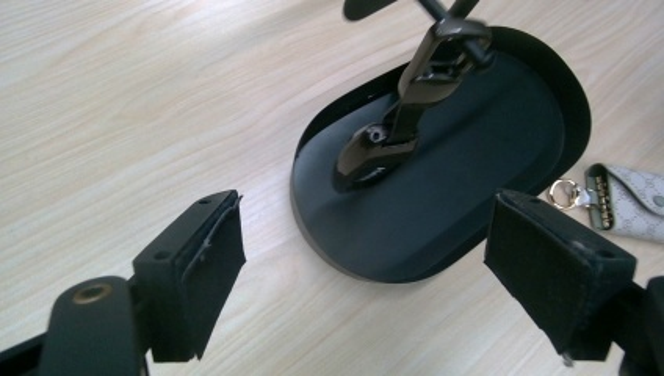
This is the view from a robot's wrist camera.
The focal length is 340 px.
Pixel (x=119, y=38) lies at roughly 0.283 metres from the camera.
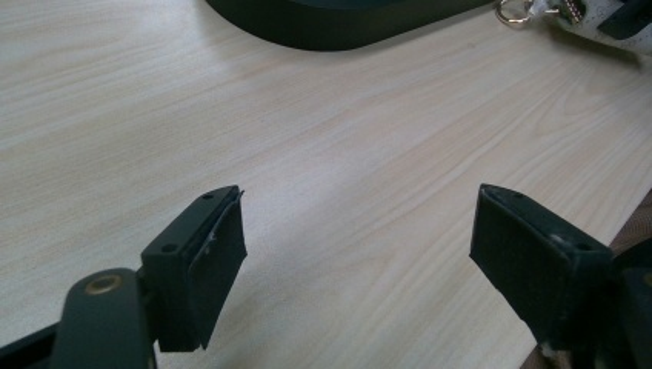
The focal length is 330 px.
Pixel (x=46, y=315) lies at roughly 0.113 metres from the camera.
